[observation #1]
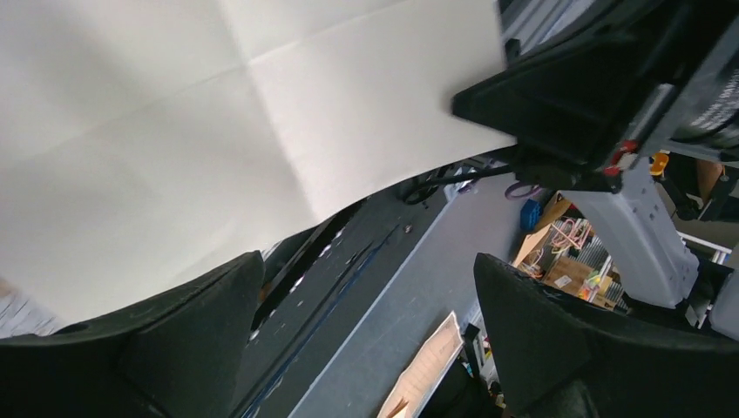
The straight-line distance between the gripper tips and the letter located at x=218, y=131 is 111 millimetres.
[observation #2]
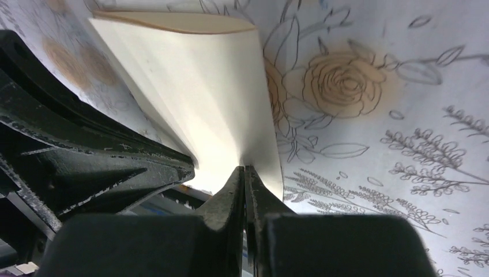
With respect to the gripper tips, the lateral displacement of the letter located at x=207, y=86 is 17 millimetres to the left.
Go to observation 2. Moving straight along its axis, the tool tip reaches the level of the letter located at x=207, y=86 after 11 millimetres.
